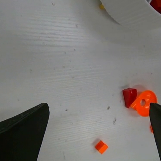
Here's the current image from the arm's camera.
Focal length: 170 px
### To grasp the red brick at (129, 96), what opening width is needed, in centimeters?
~2.1 cm

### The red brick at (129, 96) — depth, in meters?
~0.283 m

